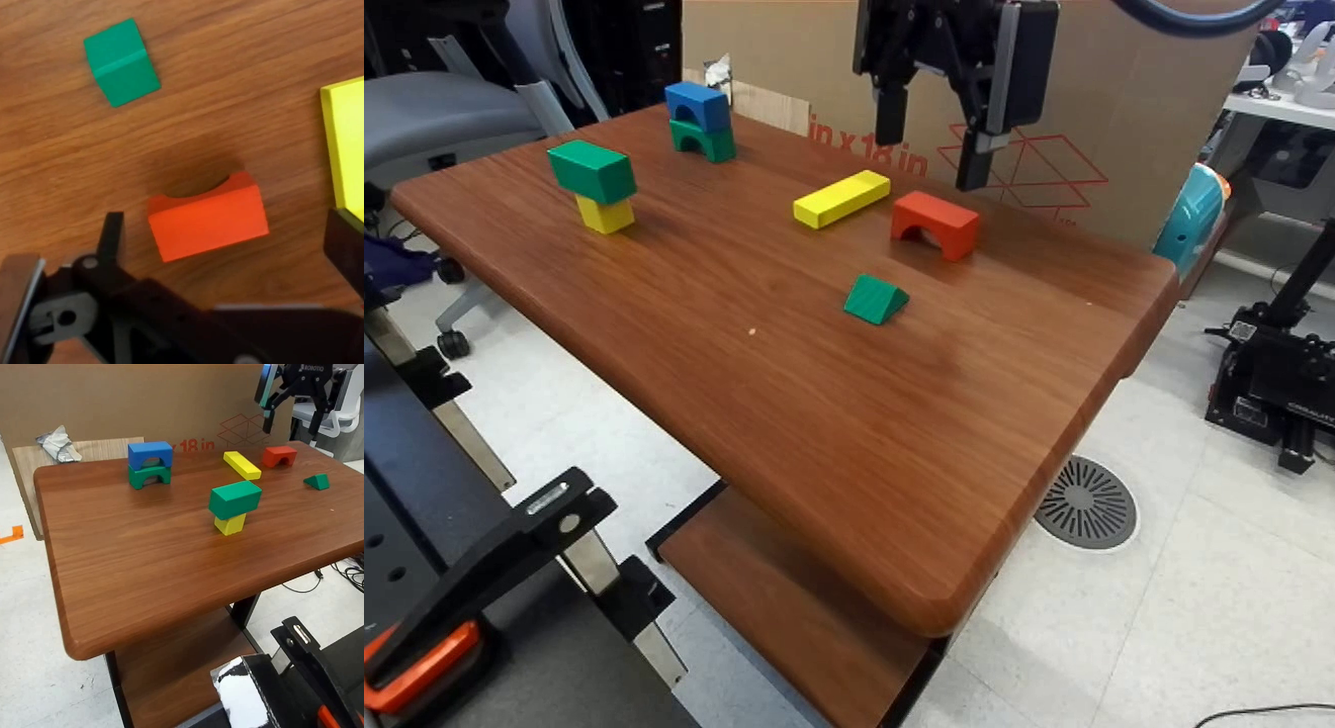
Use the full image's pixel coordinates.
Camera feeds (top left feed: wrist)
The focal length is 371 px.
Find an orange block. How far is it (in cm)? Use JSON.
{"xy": [212, 225], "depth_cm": 20.0}
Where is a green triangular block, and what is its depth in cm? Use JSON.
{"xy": [124, 63], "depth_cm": 18.6}
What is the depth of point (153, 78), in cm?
19.8
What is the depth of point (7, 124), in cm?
21.6
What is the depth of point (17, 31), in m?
0.200
